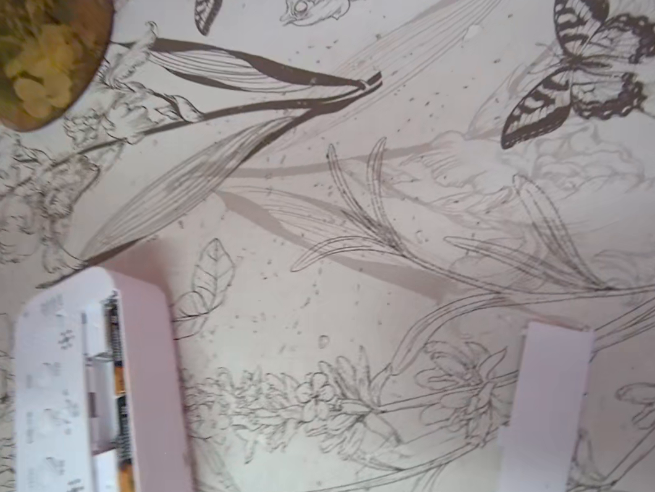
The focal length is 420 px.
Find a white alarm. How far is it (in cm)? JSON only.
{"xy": [106, 491], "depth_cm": 19.5}
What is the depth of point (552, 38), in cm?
20.7
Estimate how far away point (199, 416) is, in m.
0.236
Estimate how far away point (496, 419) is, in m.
0.181
